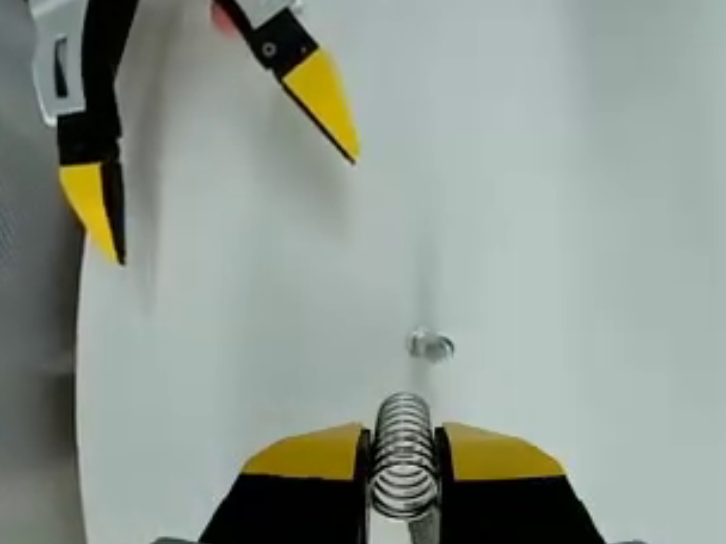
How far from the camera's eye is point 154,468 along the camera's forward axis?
24.6 cm

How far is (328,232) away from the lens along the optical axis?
26.2 centimetres

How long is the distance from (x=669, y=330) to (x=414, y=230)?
0.539 ft

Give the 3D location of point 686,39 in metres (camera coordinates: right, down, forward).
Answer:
(0.234, -0.161, 0.281)

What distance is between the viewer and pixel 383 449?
0.118 m

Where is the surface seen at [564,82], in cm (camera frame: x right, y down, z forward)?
(12.3, -11.3, 27.4)

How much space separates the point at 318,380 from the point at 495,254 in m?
0.113

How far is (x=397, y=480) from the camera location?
11.1 cm

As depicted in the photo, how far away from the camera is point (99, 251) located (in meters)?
0.259

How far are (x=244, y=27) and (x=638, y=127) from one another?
9.38 inches

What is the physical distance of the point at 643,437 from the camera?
25.1cm

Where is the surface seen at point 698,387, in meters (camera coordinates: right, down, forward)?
(0.202, 0.077, 0.255)

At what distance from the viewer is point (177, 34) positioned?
27.4 centimetres

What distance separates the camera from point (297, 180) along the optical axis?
0.868ft

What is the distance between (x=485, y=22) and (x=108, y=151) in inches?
9.01

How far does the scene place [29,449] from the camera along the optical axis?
0.253 meters

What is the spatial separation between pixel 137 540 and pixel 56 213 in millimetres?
202

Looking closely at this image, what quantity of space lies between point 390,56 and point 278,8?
0.367 ft
